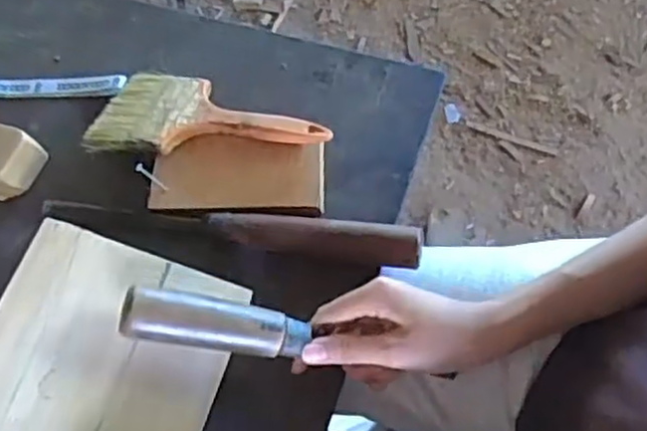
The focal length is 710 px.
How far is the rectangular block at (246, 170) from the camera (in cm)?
55.6
